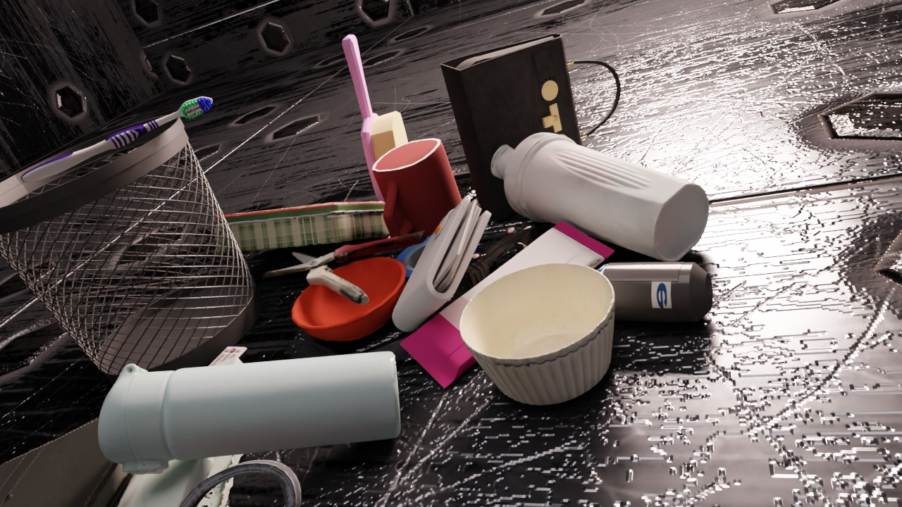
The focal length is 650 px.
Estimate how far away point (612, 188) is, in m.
0.59
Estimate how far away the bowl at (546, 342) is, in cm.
48.3
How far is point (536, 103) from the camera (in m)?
0.71
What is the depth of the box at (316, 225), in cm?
81.2
